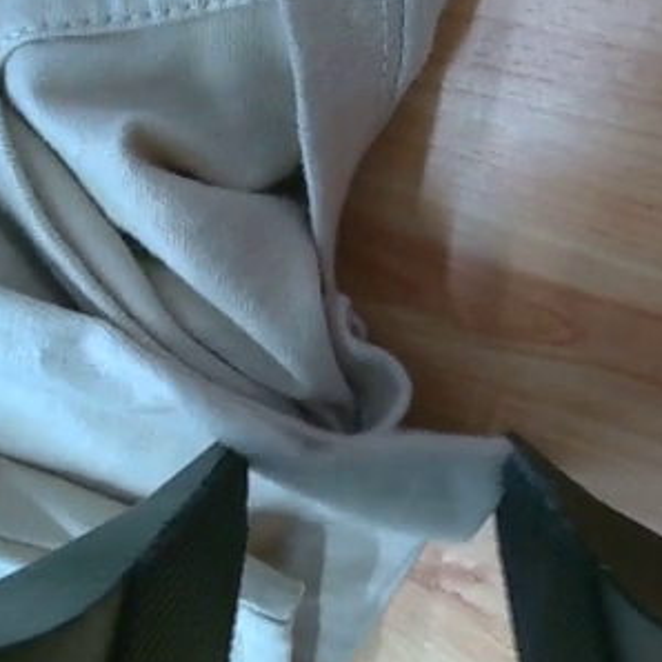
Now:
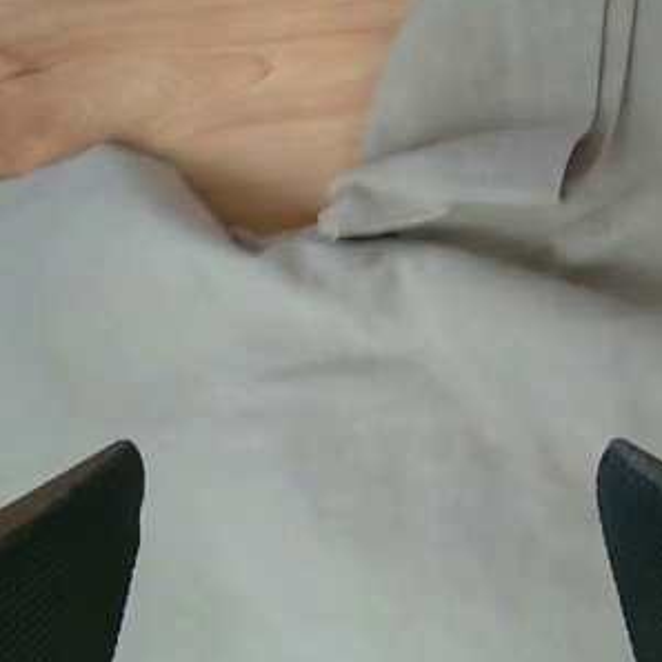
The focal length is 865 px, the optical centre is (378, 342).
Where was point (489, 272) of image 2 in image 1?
out of view
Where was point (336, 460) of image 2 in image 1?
out of view
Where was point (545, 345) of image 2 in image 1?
out of view
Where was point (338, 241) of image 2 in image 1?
out of view
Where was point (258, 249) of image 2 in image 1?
out of view
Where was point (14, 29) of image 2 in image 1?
out of view
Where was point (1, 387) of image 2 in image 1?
out of view
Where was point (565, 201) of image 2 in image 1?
out of view
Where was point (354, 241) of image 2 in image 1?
out of view
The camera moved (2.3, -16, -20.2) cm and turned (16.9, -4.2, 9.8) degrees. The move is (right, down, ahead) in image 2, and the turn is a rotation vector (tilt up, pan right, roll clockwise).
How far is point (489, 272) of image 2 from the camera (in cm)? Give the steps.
Same point in image 1: out of view, so can't triangulate
Depth by eye ≈ 25.7 cm
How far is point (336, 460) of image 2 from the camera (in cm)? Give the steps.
Same point in image 1: out of view, so can't triangulate
Depth by eye ≈ 30.3 cm
